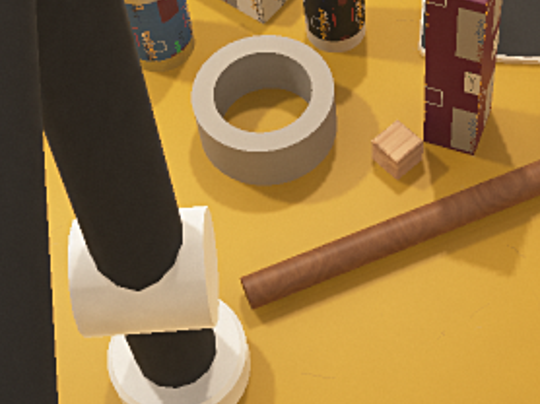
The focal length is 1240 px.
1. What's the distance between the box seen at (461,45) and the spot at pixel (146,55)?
approximately 28.2 centimetres
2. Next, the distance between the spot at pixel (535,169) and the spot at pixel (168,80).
approximately 30.9 centimetres
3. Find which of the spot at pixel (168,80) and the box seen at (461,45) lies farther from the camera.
the spot at pixel (168,80)
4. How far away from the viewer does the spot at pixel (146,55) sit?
approximately 100.4 centimetres
